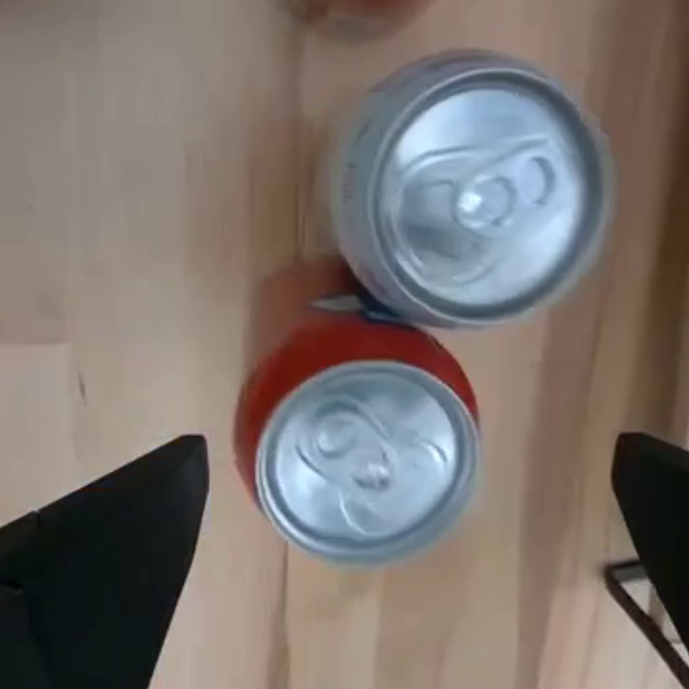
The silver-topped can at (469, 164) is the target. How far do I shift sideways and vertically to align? Getting the TCP in line with the silver-topped can at (469, 164) takes 0.012 m to the right and 0.046 m up.
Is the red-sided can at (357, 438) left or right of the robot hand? Relative to my fingers, the red-sided can at (357, 438) is on my left.
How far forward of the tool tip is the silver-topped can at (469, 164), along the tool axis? The silver-topped can at (469, 164) lies ahead of the gripper tips, along the gripper axis, by 0.043 m.
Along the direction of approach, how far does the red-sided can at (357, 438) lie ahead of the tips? Moving straight along its axis, the tool tip reaches the level of the red-sided can at (357, 438) after 0.035 m.
